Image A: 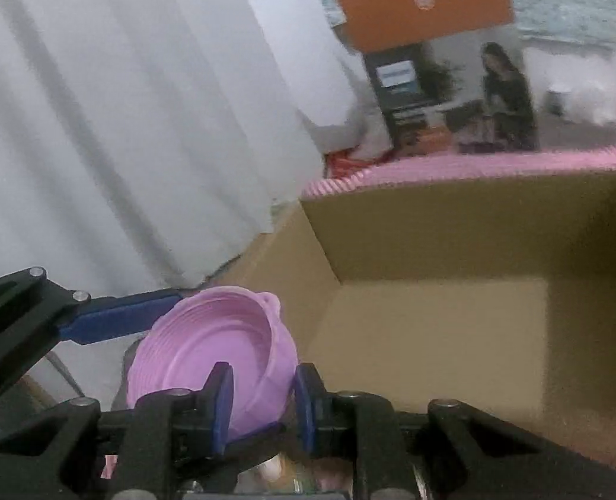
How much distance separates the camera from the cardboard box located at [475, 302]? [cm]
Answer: 37.1 cm.
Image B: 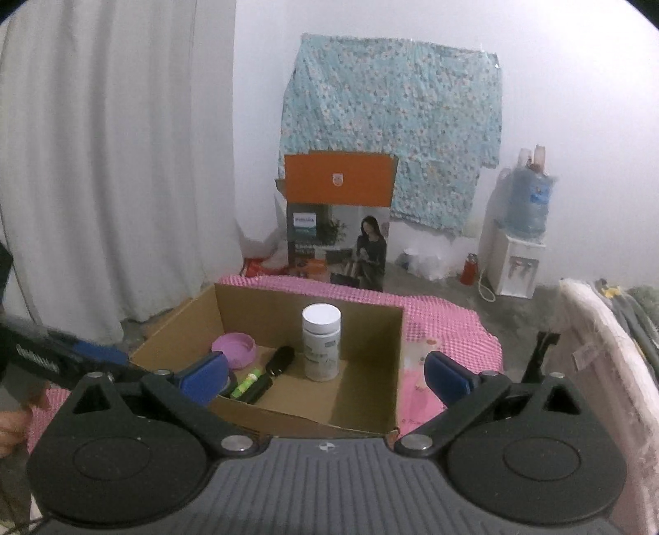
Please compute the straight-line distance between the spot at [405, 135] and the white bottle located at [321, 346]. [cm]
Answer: 154.1 cm.
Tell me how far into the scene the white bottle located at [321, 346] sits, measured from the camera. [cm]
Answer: 38.7 cm.
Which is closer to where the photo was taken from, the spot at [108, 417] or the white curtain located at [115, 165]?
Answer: The spot at [108, 417].
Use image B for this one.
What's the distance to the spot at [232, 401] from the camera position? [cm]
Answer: 25.0 cm.
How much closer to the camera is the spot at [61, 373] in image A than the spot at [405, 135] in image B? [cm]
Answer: 61.3 cm.
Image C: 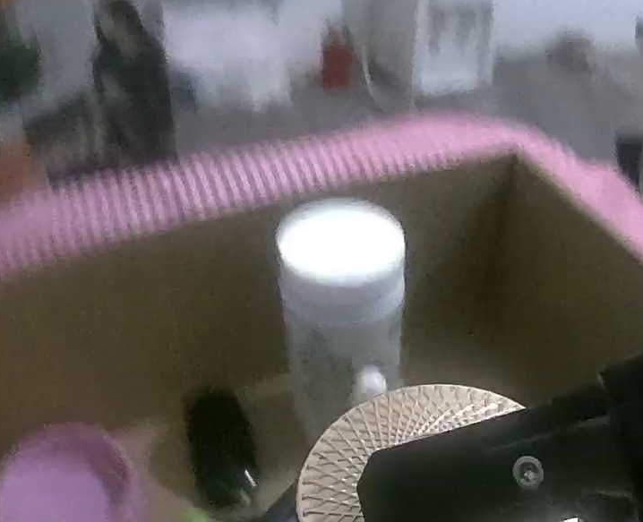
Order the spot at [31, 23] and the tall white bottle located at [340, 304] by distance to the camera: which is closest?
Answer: The tall white bottle located at [340, 304].
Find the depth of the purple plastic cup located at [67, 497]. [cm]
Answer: 27.5 cm.
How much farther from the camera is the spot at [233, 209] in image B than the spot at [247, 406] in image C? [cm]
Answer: 110.8 cm.
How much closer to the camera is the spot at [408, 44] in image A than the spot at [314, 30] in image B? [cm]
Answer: 39.0 cm.
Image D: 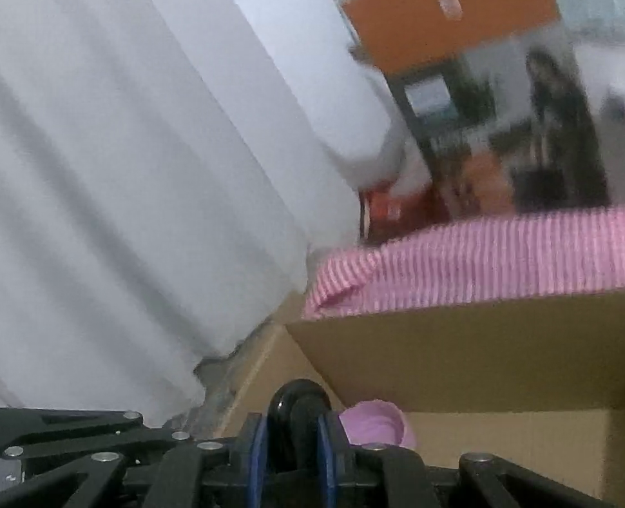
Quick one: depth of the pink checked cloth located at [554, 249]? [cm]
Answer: 38.9 cm.
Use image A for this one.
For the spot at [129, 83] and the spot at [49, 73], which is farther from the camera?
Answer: The spot at [129, 83].
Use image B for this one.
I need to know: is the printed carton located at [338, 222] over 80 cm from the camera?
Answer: Yes.
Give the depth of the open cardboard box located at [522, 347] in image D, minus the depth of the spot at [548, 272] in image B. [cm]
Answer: -130.5 cm.
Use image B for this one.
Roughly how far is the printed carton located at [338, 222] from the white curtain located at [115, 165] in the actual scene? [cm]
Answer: 95.3 cm.
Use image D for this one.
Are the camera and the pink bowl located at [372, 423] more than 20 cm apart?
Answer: Yes.
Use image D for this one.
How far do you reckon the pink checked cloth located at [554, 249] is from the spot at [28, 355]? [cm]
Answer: 103.4 cm.
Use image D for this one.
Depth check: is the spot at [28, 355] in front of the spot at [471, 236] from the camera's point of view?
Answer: No.
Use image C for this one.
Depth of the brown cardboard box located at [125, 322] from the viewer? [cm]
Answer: 28.3 cm.
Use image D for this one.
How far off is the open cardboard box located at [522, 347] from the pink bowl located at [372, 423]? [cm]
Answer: 13.6 cm.
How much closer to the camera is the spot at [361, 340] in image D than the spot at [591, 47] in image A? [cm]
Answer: 95.4 cm.
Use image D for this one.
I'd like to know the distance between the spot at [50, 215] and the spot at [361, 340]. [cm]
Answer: 96.5 cm.
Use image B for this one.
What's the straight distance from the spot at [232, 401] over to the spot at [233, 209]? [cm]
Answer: 132.4 cm.
